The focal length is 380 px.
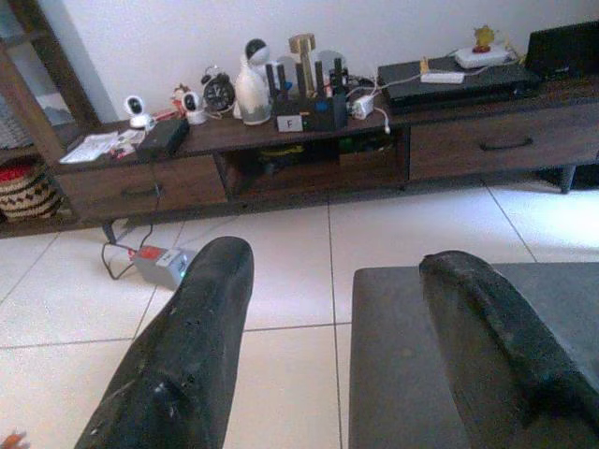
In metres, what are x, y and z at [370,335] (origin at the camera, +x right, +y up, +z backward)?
(0.104, -0.162, -0.546)

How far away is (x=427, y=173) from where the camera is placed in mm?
1174

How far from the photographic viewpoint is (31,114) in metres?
1.27

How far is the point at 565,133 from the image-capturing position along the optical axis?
3.479 feet

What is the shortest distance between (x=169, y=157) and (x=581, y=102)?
1183mm

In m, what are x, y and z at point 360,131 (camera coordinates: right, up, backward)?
(0.183, 0.271, -1.100)

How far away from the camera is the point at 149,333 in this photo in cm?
6.4

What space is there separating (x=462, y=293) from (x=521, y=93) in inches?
47.93

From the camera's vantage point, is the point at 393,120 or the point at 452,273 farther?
the point at 393,120

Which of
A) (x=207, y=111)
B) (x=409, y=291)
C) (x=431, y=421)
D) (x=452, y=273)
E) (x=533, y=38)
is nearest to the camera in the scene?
(x=452, y=273)

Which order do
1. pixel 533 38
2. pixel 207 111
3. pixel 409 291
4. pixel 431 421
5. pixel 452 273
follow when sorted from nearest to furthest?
pixel 452 273 < pixel 431 421 < pixel 409 291 < pixel 533 38 < pixel 207 111

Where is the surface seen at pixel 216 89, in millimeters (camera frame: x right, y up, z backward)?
(-292, 483, -1345)

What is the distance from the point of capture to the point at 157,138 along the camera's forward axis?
1.19 metres

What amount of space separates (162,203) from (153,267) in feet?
0.77

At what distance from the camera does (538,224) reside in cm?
116.0

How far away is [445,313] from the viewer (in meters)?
0.09

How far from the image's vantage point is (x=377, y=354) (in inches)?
20.40

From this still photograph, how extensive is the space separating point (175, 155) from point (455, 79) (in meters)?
0.88

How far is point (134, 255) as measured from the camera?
1206 millimetres

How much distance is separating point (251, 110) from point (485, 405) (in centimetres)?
120.5

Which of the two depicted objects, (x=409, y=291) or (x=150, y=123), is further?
(x=150, y=123)

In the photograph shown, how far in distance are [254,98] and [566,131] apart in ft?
3.01

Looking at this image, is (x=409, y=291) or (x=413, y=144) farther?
(x=413, y=144)
